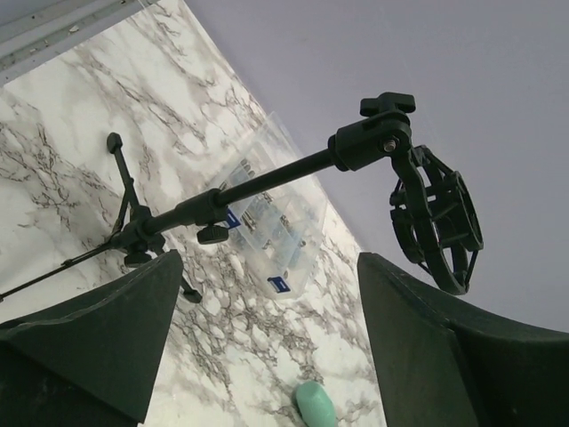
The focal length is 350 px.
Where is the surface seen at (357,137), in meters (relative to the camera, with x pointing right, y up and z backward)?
(0.035, 0.040, -0.173)

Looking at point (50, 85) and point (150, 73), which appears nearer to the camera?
point (50, 85)

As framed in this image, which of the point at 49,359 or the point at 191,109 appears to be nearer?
the point at 49,359

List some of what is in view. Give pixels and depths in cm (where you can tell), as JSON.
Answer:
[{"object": "tripod stand", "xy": [222, 200], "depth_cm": 23.3}, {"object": "empty shock mount", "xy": [437, 228]}]

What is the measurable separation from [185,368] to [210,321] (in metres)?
0.058

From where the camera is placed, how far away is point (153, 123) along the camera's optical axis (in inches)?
16.15

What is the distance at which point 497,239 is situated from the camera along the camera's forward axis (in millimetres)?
692

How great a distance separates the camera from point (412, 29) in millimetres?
474

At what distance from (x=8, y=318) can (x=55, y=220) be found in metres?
0.085

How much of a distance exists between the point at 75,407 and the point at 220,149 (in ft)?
1.465

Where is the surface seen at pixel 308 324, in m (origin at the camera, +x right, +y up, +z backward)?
(0.034, -0.171, -0.558)

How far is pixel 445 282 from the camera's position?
0.201 m

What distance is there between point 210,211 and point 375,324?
0.143m

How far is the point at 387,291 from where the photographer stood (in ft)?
0.364

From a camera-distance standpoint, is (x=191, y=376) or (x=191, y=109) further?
(x=191, y=109)

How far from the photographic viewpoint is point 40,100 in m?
0.314

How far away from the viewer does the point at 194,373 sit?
37.0 cm

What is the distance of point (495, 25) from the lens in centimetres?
44.5
